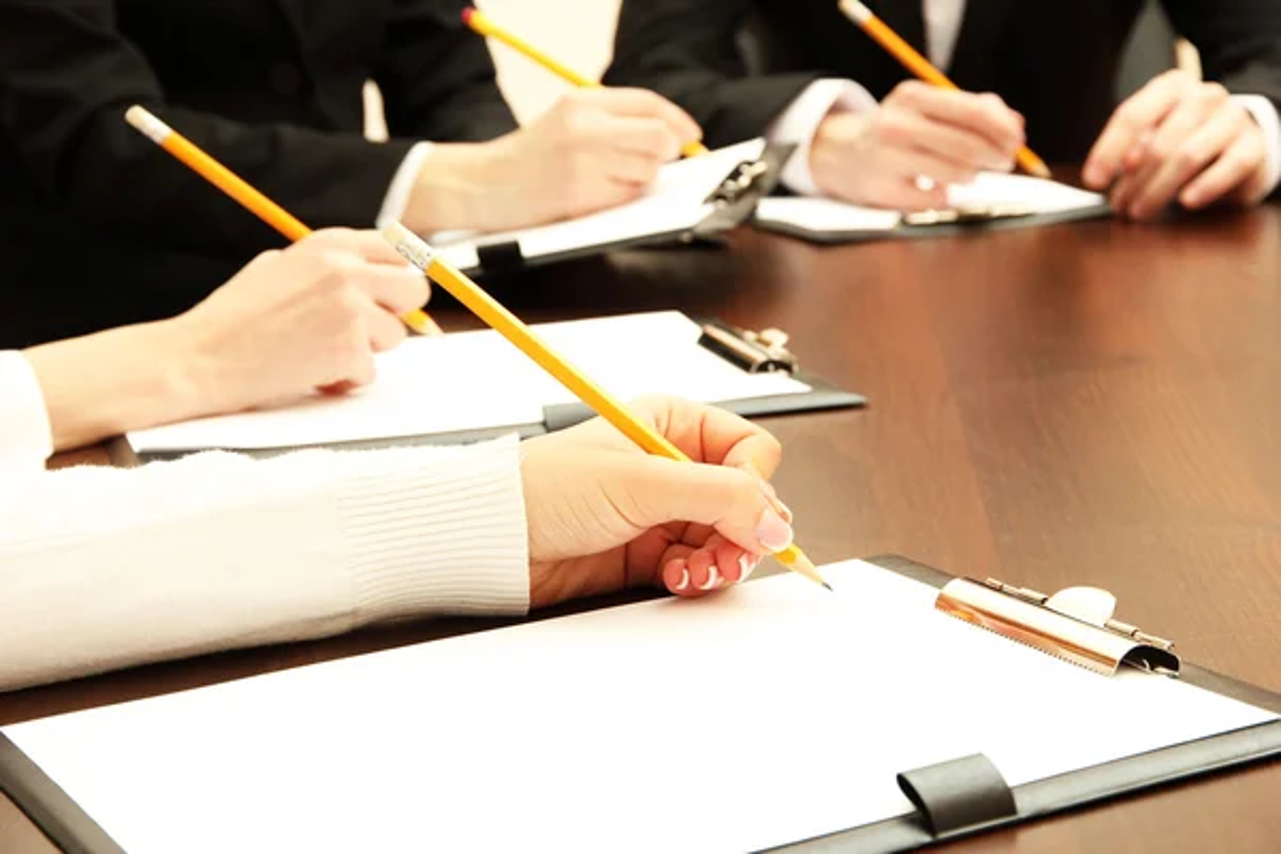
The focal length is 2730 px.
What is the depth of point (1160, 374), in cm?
111.2
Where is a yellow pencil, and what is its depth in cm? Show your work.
Location: (554, 364)
Edges: (387, 227), (827, 586)
Size in pixels = sqrt((827 - 387)**2 + (586 - 227)**2) = 568 px
Real size ~ 18.5 cm
Depth = focal length * real size / size in pixels = 2730 * 18.5 / 568 = 88.9 cm
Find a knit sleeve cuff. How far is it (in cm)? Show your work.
Location: (438, 534)
Edges: (346, 560), (524, 507)
Size in pixels = sqrt((524 - 346)**2 + (560 - 507)**2) = 186 px
Real size ~ 6.0 cm
Depth = focal length * real size / size in pixels = 2730 * 6.0 / 186 = 88.1 cm
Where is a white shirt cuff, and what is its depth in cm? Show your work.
Location: (810, 122)
Edges: (780, 178), (844, 80)
Size in pixels = sqrt((844 - 780)**2 + (178 - 80)**2) = 117 px
Real size ~ 6.8 cm
Depth = focal length * real size / size in pixels = 2730 * 6.8 / 117 = 158.7 cm
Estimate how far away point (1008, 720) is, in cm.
78.2
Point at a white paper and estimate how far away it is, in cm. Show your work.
Location: (487, 389)
Edges: (129, 440), (801, 383)
Size in pixels = sqrt((801 - 129)**2 + (440 - 383)**2) = 674 px
Real size ~ 27.2 cm
Depth = focal length * real size / size in pixels = 2730 * 27.2 / 674 = 110.2 cm
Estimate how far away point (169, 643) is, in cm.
84.9
